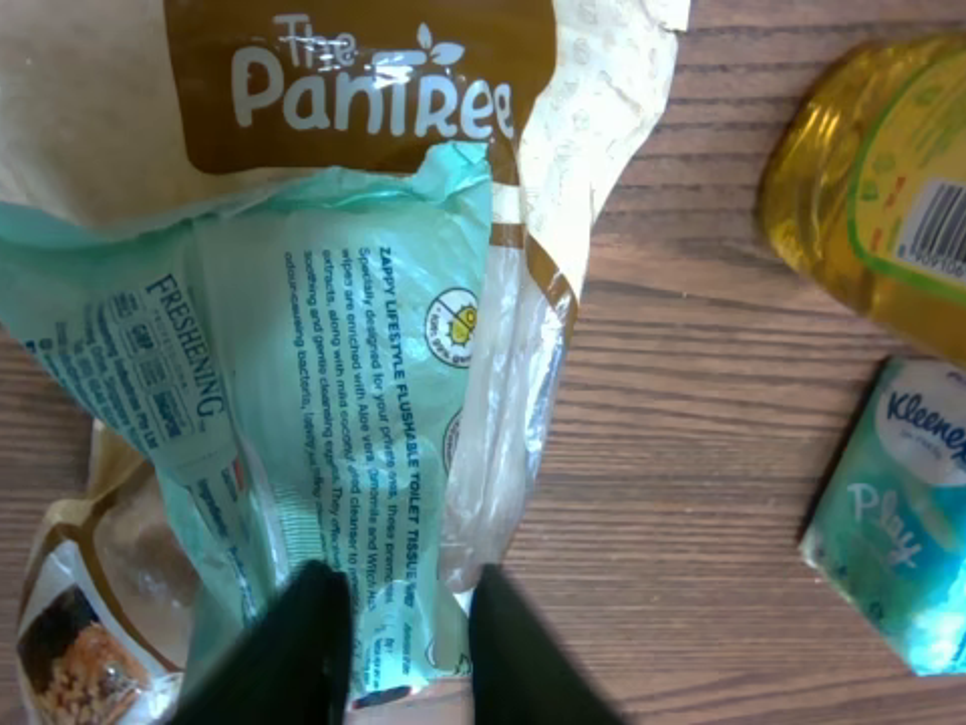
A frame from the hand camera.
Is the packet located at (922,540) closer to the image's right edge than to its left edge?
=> Yes.
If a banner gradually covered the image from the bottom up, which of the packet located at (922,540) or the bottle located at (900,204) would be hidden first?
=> The packet.
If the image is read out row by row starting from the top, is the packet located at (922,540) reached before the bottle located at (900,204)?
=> No.
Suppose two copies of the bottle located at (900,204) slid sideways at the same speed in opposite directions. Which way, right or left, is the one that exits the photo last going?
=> Left.
